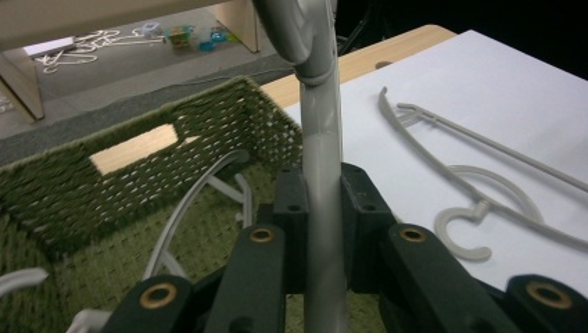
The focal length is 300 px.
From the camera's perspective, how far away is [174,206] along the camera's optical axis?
13.87 inches

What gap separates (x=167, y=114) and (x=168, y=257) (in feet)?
0.472

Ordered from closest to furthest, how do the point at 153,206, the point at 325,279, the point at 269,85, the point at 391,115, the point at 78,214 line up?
the point at 325,279 → the point at 78,214 → the point at 153,206 → the point at 391,115 → the point at 269,85

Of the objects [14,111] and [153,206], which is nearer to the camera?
[153,206]

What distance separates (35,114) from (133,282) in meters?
1.597

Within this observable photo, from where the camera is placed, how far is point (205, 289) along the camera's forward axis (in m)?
0.065

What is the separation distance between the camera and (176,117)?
1.005 ft

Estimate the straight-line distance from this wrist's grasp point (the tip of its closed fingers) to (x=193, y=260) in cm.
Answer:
24.6

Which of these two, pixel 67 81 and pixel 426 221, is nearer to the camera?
pixel 426 221

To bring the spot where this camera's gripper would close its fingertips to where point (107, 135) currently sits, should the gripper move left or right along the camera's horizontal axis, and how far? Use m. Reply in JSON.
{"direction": "left", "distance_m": 0.181}

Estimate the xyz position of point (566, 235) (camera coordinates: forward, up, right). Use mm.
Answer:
(343, -79, 313)

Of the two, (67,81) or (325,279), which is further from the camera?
(67,81)

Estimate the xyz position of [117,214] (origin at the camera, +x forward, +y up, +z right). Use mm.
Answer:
(337, -54, -199)

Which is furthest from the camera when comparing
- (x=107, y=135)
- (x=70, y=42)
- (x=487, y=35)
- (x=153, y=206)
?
(x=70, y=42)

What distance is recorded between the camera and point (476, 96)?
0.511 m

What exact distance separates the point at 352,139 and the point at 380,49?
302 millimetres

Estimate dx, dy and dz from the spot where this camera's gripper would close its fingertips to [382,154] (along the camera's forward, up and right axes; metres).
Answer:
(0.306, 0.024, 0.113)

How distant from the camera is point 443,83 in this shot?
529mm

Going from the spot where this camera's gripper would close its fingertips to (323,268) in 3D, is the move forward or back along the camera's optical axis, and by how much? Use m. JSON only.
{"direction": "back", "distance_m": 0.026}

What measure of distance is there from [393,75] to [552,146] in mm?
263

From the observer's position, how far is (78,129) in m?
1.386

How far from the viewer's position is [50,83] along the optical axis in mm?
1597

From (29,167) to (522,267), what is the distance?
48.5 centimetres

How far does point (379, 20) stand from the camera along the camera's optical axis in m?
1.441

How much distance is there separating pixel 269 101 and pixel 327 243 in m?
0.236

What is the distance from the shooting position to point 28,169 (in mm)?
249

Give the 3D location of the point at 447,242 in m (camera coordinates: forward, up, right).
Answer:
(0.337, -0.085, 0.173)
